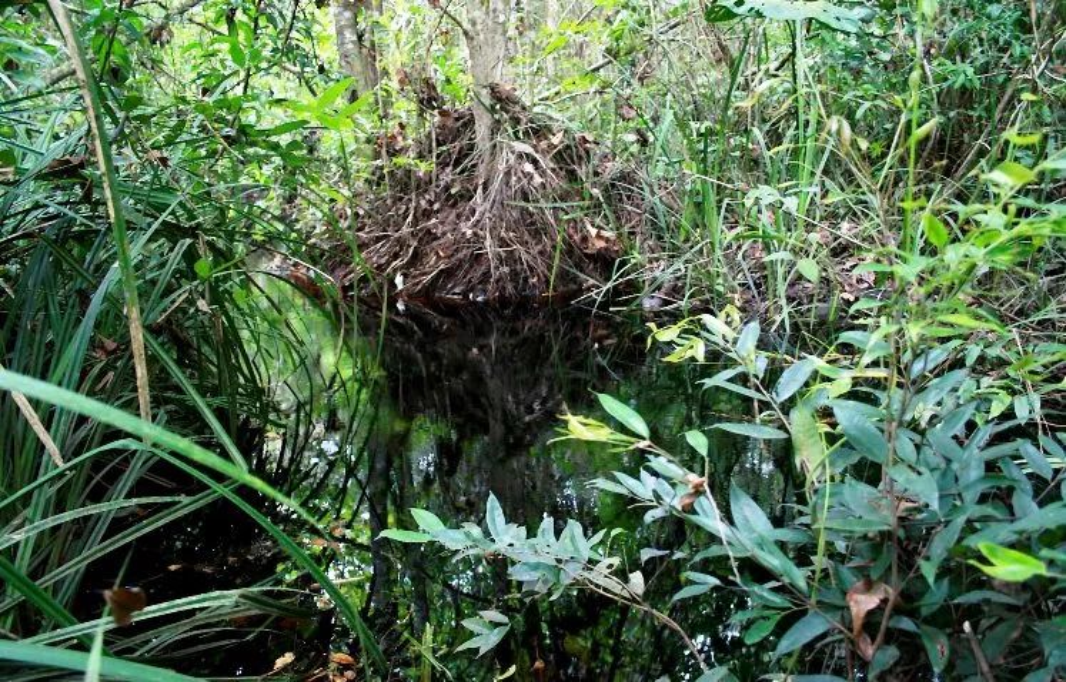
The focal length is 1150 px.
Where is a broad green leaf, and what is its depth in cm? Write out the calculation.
Pixel: (752, 430)
Endpoints: (711, 427), (787, 435)
Span in the image = √((787 - 711)² + (435 - 427)²) = 76 px
Physical span ≈ 8.3 cm
Depth = focal length × physical span / span in the image = 1150 × 8.3 / 76 = 125.6 cm
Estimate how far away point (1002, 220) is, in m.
0.998
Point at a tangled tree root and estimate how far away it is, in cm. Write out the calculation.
Pixel: (500, 214)
Endpoints: (360, 223), (637, 203)
Span in the image = √((637 - 360)² + (223 - 203)²) = 278 px
Physical span ≈ 111.9 cm
Depth = focal length × physical span / span in the image = 1150 × 111.9 / 278 = 462.9 cm
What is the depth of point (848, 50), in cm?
304.2
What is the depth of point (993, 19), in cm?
290.2
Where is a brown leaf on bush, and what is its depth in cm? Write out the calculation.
Pixel: (862, 607)
Endpoints: (859, 654), (869, 579)
Span in the image = √((869 - 859)² + (654 - 579)²) = 76 px
Physical span ≈ 7.2 cm
Depth = focal length × physical span / span in the image = 1150 × 7.2 / 76 = 108.9 cm
